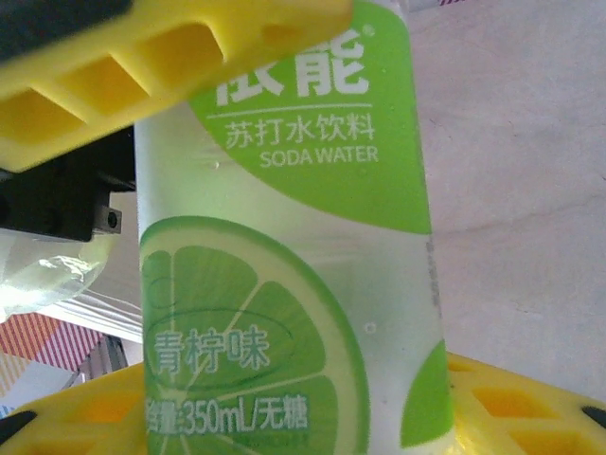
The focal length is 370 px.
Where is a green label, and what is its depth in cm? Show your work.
Pixel: (320, 123)
Opposite edges: (293, 58), (394, 229)
Size in pixels = √((394 − 293)² + (229 − 58)²) = 199 px
True size ≈ 3.3 cm
Depth = focal length × true size ÷ size in pixels = 370 × 3.3 ÷ 199 = 6.1 cm
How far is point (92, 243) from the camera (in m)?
0.33
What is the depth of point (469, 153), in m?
0.36
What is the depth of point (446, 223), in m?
0.34
